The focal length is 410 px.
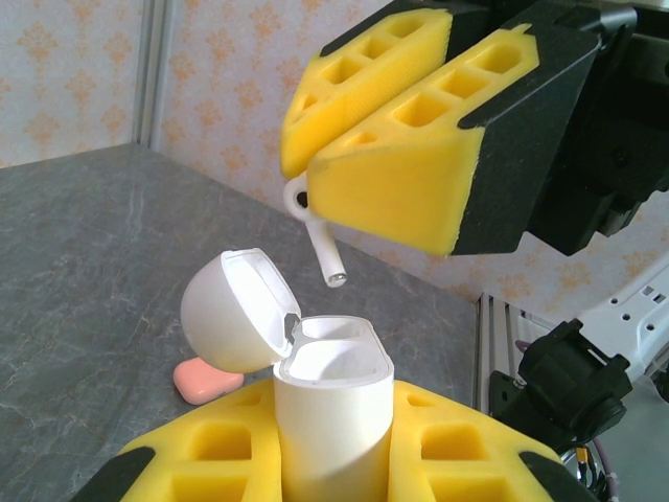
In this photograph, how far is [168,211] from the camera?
0.618m

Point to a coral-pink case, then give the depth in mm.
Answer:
(204, 380), 365 mm

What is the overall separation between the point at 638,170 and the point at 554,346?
0.323 m

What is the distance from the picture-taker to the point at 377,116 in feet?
0.316

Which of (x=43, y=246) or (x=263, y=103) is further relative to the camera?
(x=263, y=103)

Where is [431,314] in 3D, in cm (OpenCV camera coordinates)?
(15.3, 9.4, 61.7)

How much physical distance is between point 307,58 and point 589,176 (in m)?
0.641

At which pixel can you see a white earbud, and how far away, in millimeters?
(321,237), 109 millimeters

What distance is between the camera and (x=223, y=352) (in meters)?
0.065

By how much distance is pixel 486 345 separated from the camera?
593mm

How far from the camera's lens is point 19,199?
0.527m

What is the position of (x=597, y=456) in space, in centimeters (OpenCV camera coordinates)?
(30.3, 23.1, 46.1)

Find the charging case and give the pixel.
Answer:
(335, 382)

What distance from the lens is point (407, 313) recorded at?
59.6 centimetres

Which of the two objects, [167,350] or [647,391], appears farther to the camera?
[647,391]

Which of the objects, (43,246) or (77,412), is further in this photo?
(43,246)

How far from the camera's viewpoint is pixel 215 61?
28.77 inches

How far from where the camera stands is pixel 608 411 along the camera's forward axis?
1.151ft

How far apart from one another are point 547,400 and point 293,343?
390 millimetres
